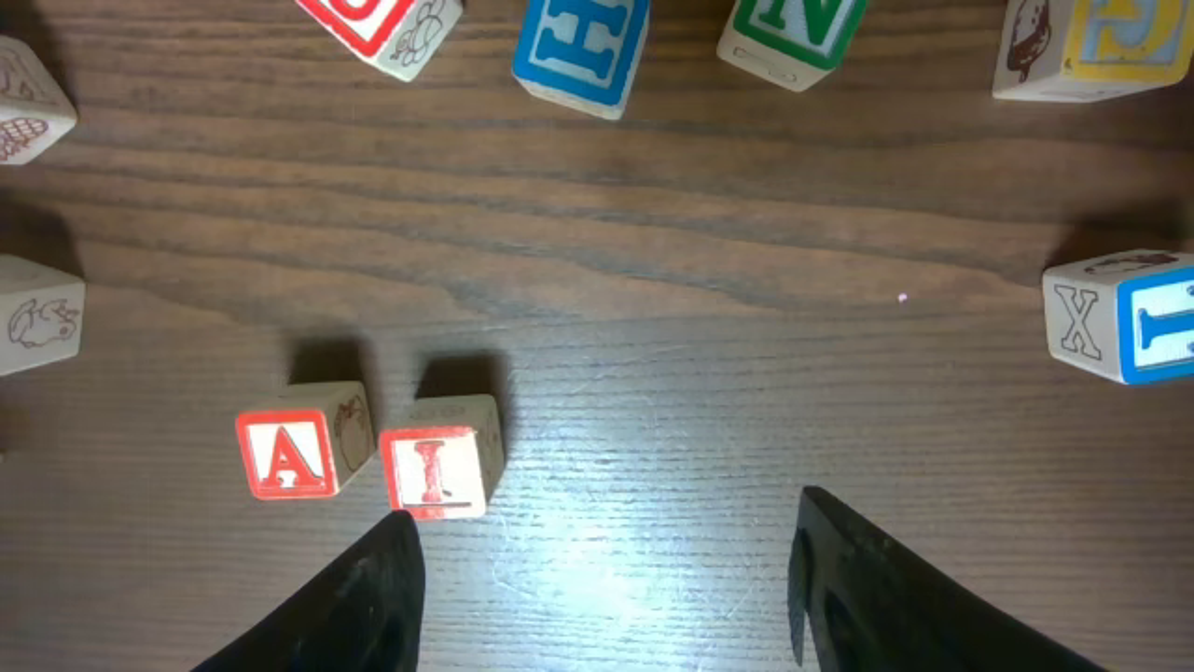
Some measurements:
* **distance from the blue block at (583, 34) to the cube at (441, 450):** 12.4 cm
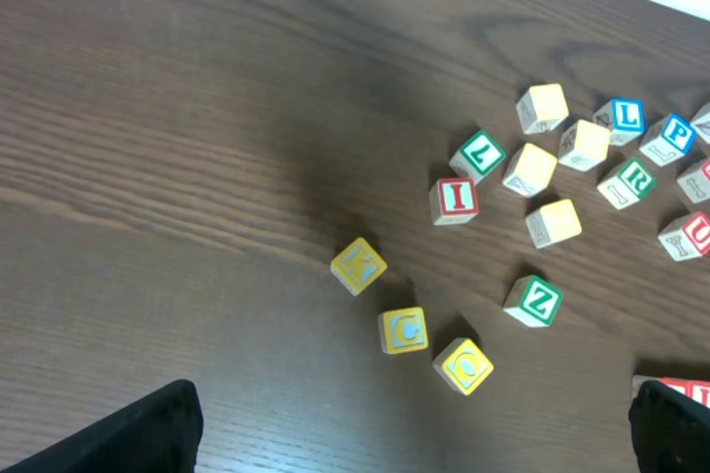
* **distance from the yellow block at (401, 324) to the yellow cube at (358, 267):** 5.1 cm
